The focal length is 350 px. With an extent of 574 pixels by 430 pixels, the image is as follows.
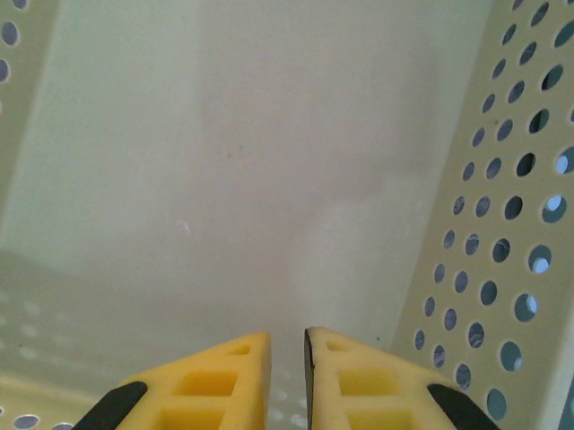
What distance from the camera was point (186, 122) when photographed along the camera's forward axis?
16.1 cm

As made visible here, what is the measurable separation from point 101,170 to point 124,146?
0.01 meters

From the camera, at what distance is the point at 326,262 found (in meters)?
0.17

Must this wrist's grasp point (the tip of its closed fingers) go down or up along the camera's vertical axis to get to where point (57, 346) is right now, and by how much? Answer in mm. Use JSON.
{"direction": "down", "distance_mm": 27}

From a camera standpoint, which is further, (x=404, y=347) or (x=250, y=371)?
(x=404, y=347)

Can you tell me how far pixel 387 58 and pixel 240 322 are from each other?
0.14m

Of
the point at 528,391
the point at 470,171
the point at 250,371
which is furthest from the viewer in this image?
the point at 470,171

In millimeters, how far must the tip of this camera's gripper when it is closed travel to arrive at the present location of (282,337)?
77

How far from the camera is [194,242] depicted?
0.536 feet

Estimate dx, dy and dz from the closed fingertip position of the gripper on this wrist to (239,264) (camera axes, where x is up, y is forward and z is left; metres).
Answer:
(0.012, 0.072, 0.022)

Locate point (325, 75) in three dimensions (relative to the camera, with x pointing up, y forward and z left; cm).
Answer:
(6.5, 16.3, -2.0)

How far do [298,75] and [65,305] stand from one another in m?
0.15

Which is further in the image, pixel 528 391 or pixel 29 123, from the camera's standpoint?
pixel 29 123

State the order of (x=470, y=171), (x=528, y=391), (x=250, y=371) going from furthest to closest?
(x=470, y=171) > (x=528, y=391) > (x=250, y=371)

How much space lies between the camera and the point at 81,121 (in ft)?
0.53

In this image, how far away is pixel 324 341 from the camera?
8.1 centimetres

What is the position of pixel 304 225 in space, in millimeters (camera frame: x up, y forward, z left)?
(-4, 166, -10)

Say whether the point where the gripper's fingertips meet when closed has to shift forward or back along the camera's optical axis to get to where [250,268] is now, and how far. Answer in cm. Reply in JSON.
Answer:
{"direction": "forward", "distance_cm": 7.2}

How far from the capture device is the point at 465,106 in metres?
0.17

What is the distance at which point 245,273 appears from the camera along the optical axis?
0.17 m

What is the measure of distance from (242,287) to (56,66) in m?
0.13

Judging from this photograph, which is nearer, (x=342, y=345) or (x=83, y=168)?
(x=342, y=345)

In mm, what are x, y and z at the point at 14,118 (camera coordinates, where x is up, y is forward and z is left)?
(45, 160, 123)

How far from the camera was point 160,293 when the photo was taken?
6.45 inches

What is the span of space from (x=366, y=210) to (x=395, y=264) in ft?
0.10

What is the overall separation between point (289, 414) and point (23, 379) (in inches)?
5.00

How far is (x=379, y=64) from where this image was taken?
16.5cm
